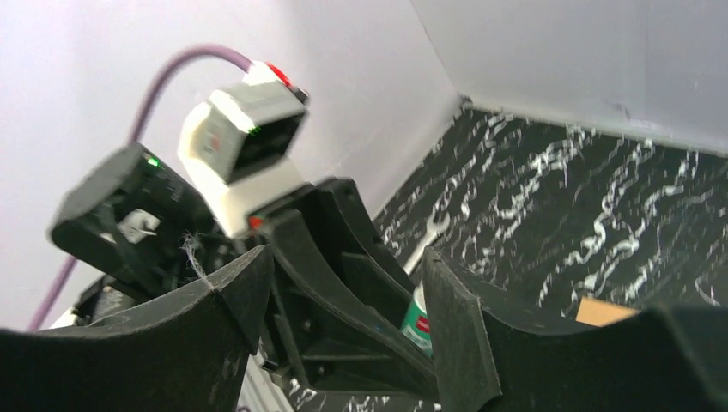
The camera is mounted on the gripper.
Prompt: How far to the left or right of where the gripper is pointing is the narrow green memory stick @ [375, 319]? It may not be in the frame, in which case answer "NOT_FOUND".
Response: NOT_FOUND

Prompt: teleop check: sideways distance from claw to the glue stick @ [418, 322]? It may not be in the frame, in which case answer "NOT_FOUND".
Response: right 33 millimeters

